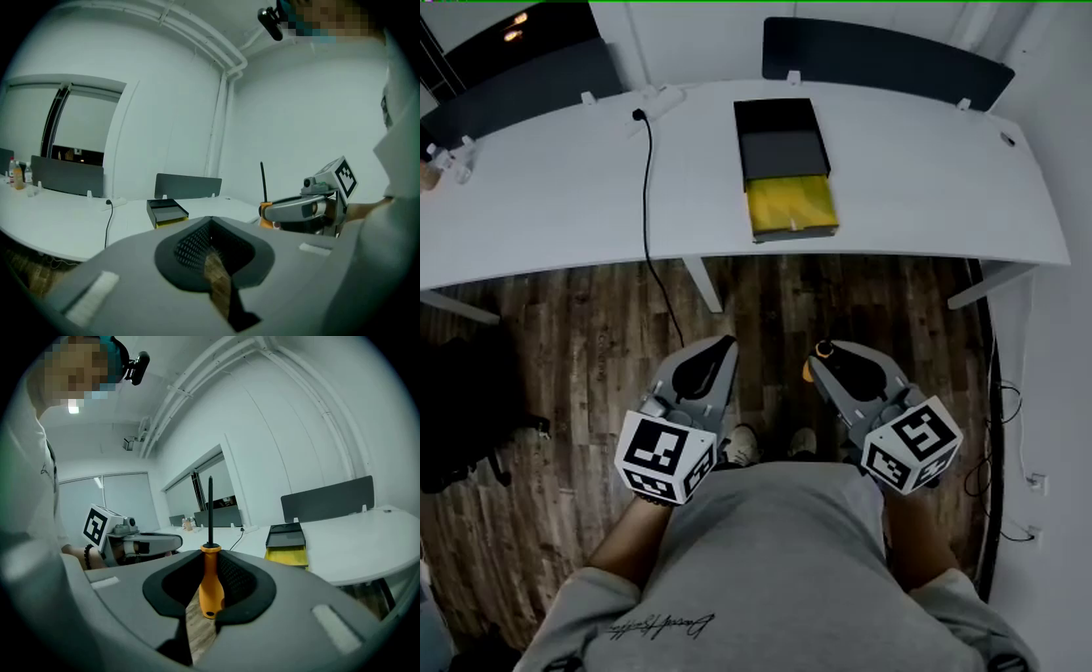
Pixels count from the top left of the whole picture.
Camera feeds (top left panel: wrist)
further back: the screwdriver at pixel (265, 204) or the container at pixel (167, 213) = The container
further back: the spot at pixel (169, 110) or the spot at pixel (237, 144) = The spot at pixel (237, 144)
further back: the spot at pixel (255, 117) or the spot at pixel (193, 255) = The spot at pixel (255, 117)
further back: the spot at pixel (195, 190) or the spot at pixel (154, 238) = The spot at pixel (195, 190)
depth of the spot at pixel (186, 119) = 104.9 cm
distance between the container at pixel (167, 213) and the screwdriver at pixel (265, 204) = 56.4 cm
